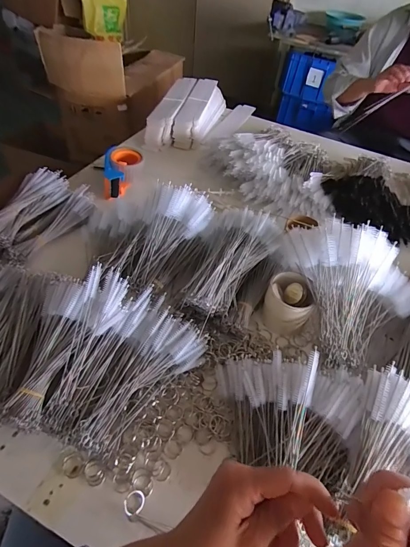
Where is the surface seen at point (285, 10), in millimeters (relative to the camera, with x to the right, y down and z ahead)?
(490, -1606, 1976)

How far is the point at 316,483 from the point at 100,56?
3.833 ft

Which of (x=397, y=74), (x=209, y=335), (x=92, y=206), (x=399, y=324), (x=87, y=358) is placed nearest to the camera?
(x=87, y=358)

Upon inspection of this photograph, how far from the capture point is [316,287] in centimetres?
51.6

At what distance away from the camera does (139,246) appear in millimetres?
597

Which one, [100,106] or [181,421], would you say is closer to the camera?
[181,421]

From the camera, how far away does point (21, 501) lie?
38.7cm

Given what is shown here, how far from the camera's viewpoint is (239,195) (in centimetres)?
80.3

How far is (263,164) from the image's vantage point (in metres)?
0.773

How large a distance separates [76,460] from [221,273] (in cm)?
33.1

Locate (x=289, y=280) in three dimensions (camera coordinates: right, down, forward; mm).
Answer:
(143, 12, 548)

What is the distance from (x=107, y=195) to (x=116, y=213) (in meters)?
0.128

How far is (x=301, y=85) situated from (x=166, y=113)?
1.657m

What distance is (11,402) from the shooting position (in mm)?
416

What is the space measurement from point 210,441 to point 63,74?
1132mm

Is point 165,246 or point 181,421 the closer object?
point 181,421

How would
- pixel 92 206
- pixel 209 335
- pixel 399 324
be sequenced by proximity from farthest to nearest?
1. pixel 92 206
2. pixel 399 324
3. pixel 209 335

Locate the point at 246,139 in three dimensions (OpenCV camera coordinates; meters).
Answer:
(0.109, -0.357, 0.858)

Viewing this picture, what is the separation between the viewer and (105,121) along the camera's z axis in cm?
111.9

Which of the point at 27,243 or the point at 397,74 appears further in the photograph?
the point at 397,74

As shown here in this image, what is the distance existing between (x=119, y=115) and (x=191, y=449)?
1074 millimetres

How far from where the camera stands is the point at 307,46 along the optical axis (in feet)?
6.670

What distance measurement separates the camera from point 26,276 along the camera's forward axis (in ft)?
1.744
